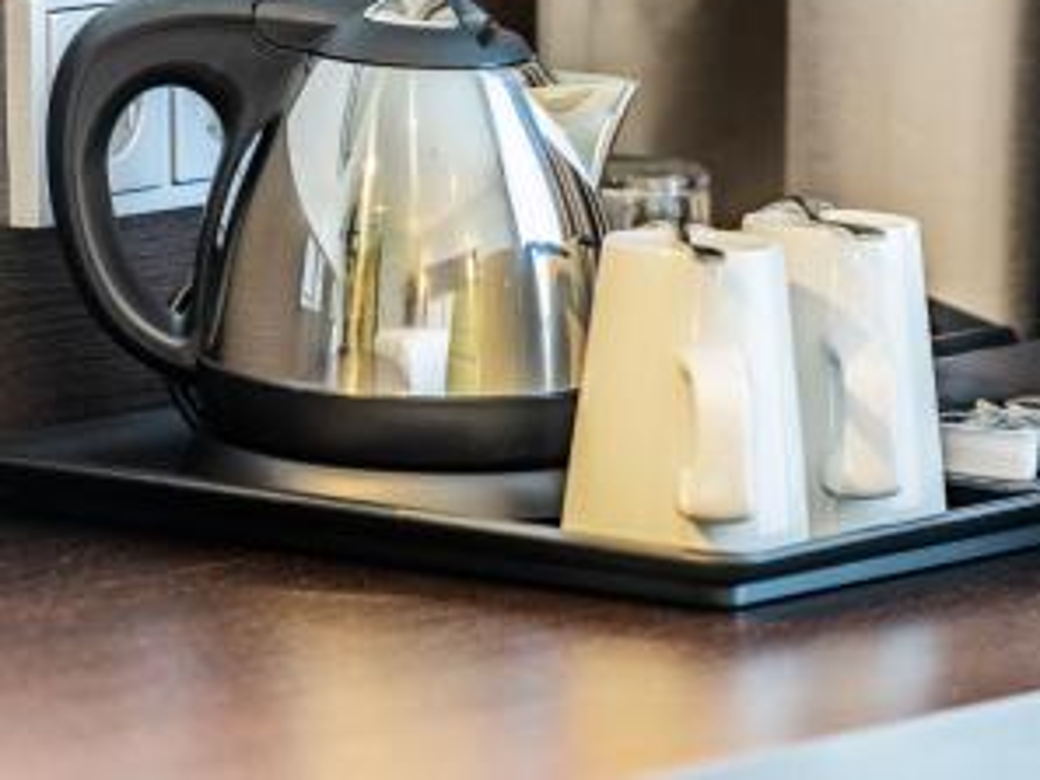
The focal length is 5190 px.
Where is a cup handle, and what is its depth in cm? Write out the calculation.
Location: (716, 438)
Edges: (716, 348), (716, 522)
Apparent span = 522 - 348 = 174 px
Actual span ≈ 5.9 cm
Depth = focal length · actual span / apparent span = 5190 · 5.9 / 174 = 176.0 cm
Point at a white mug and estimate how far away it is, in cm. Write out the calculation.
Location: (859, 362)
Edges: (835, 211), (884, 522)
Apparent span = √((884 - 835)² + (522 - 211)²) = 315 px
Actual span ≈ 11.0 cm
Depth = focal length · actual span / apparent span = 5190 · 11.0 / 315 = 181.2 cm
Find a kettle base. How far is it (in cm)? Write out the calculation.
Location: (383, 424)
Edges: (180, 407), (569, 438)
Apparent span = √((569 - 180)² + (438 - 407)²) = 390 px
Actual span ≈ 13.9 cm
Depth = focal length · actual span / apparent span = 5190 · 13.9 / 390 = 185.0 cm
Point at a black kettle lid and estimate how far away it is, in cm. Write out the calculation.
Location: (397, 29)
Edges: (257, 19), (527, 43)
Apparent span = √((527 - 257)² + (43 - 19)²) = 271 px
Actual span ≈ 9.7 cm
Depth = focal length · actual span / apparent span = 5190 · 9.7 / 271 = 185.8 cm
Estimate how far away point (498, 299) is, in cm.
184.8
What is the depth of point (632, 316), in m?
1.775
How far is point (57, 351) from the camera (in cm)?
198.3
